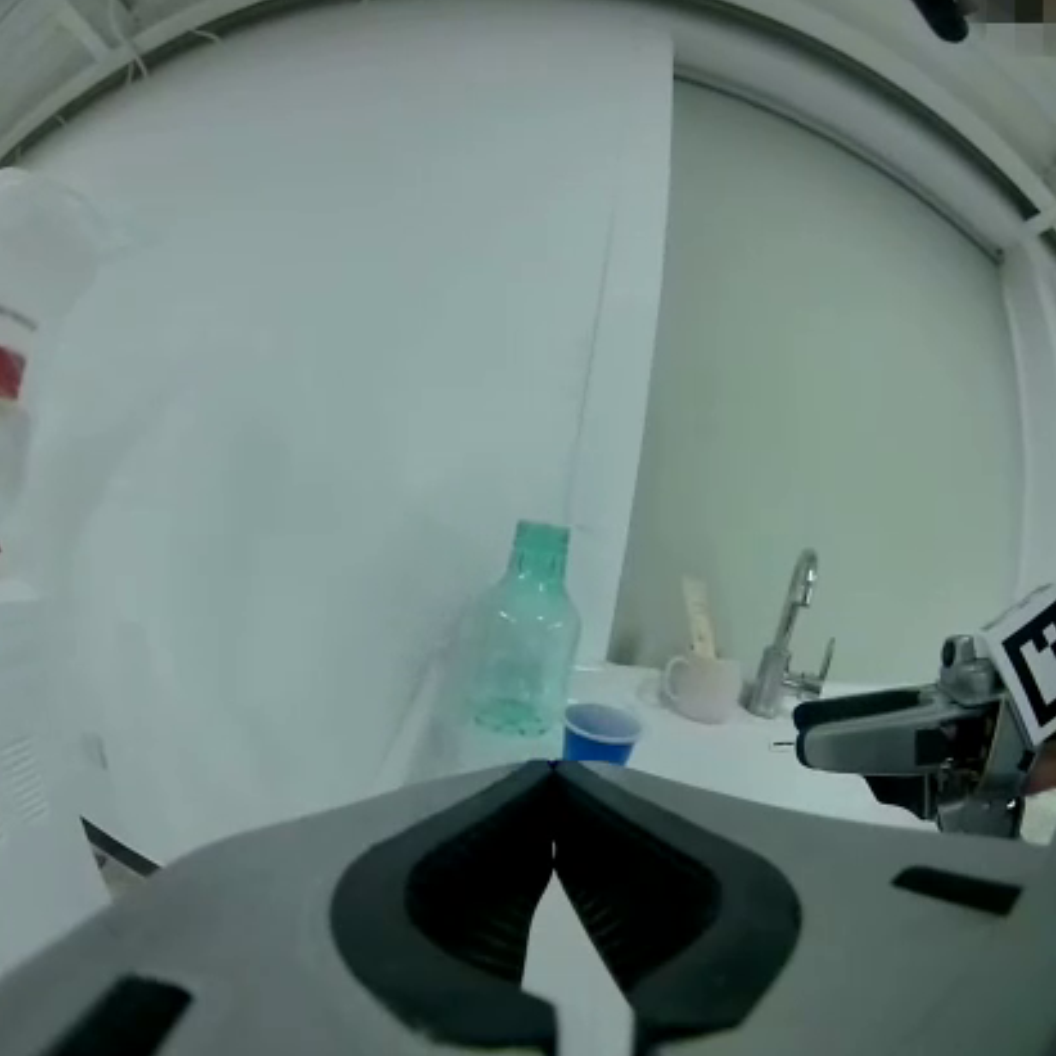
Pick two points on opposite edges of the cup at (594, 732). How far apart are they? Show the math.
True span ≈ 6.3 cm
Endpoints: (564, 729), (638, 737)
Apparent span = √((638 - 564)² + (737 - 729)²) = 74 px
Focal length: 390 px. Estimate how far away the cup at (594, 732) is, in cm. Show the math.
Distance = focal length × true span / apparent span = 390 × 6.3 / 74 = 33.2 cm
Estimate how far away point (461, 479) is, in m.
0.55
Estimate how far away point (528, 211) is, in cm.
52.7
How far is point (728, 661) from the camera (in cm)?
50.2
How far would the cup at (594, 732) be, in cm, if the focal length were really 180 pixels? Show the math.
Distance = focal length × true span / apparent span = 180 × 6.3 / 74 = 15.3 cm
